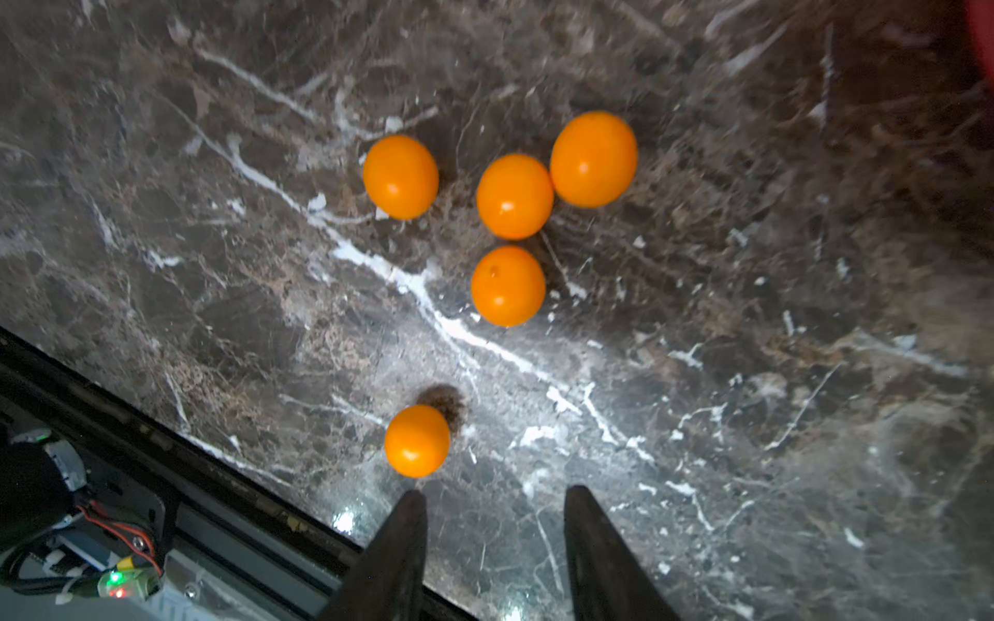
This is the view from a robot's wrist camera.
Sideways move to line up with the lone tangerine @ (416, 440), please. Tell me briefly.

It comes to 0.039 meters left.

How far must the jaws travel forward to reach the level of the lone tangerine @ (416, 440)? Tell me briefly.

That'd be 0.061 meters.

